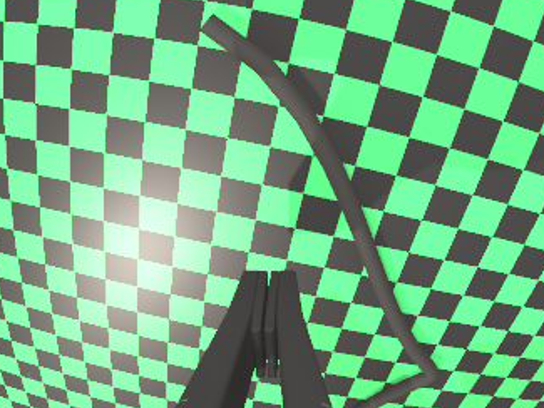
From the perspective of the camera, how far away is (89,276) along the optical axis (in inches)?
6.00

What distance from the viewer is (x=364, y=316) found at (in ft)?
0.49

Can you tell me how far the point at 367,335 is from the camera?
15.3cm

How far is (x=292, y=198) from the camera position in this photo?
131 mm

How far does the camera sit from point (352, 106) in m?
0.12

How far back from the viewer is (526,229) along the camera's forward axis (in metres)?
0.13

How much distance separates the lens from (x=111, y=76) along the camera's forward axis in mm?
120

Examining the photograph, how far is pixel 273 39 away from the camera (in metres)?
0.11
